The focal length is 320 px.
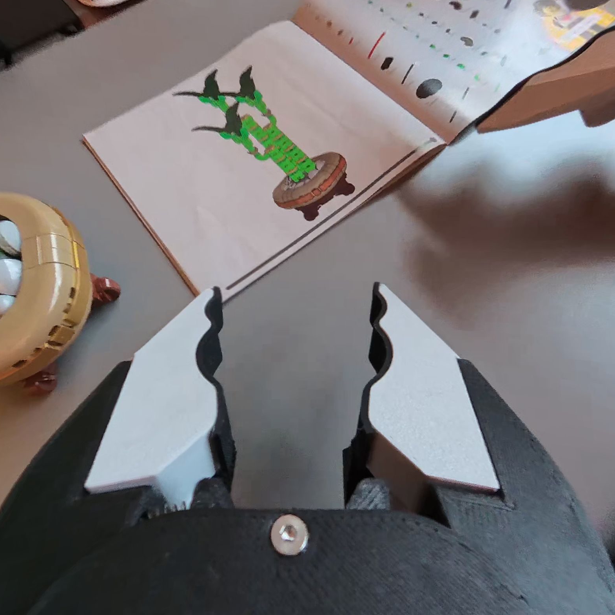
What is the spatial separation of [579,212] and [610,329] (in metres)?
0.076

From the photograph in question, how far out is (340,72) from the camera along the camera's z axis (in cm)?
24.8

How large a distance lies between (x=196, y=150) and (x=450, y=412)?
23.4cm

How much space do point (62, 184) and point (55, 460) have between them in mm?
230

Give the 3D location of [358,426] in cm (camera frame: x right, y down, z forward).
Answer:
(2.5, 6.0, 15.7)

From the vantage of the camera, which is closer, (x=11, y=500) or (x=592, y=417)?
(x=11, y=500)

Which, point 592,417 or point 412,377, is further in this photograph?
point 592,417

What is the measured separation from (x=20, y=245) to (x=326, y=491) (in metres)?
0.183

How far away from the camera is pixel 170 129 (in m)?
0.235

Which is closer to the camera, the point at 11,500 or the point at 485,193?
the point at 11,500

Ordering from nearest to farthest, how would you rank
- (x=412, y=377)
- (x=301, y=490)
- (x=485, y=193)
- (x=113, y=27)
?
1. (x=412, y=377)
2. (x=301, y=490)
3. (x=485, y=193)
4. (x=113, y=27)

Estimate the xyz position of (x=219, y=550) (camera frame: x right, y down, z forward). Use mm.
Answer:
(-14, 37, 47)

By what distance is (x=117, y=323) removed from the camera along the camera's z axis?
0.599 ft

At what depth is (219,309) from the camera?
0.418ft

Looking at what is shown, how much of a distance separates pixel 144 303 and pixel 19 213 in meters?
0.070

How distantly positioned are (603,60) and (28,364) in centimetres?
27.2

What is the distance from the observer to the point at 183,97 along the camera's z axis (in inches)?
9.67

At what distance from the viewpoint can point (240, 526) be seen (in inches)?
1.96

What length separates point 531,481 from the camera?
6.1 cm

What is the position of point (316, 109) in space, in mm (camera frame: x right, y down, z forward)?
(6, -144, 235)

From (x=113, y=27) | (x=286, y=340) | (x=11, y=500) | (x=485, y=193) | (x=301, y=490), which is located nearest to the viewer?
(x=11, y=500)

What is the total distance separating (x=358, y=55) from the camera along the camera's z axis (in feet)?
0.823

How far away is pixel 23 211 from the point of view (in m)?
0.147
